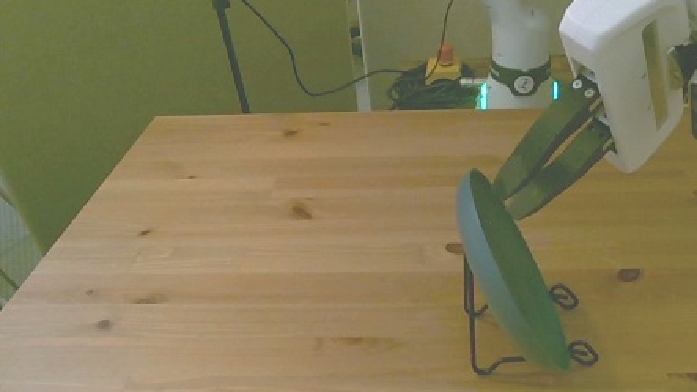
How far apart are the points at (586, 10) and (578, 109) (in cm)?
7.5
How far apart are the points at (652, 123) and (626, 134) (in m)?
0.032
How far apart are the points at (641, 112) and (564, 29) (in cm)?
11.5
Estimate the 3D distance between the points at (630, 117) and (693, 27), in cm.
7.7
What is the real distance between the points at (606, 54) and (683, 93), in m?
0.145
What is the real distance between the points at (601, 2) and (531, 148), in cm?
11.3
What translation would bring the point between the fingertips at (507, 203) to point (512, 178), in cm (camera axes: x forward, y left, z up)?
-1.9, -0.1, 2.0
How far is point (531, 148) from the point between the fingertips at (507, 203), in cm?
4.8
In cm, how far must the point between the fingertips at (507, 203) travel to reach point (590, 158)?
7.7
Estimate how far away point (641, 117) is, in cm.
47.2
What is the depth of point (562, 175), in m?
0.470
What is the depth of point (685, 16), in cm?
40.2
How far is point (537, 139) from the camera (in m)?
0.442
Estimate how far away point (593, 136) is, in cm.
47.4
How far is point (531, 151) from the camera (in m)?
0.442
